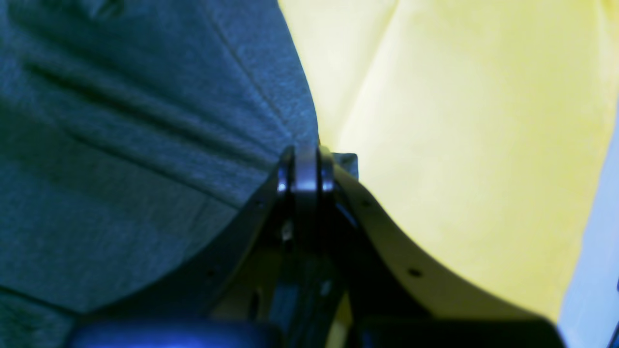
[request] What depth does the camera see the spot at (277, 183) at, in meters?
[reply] 0.094 m.
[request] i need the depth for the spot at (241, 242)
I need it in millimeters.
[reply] 66 mm.
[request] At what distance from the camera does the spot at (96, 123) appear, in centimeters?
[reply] 13.5 cm.
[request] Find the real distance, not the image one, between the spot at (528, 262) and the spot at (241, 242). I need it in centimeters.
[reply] 21.6 cm.
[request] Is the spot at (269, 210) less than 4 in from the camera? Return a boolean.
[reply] True
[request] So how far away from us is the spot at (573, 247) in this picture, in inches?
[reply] 7.7 in.
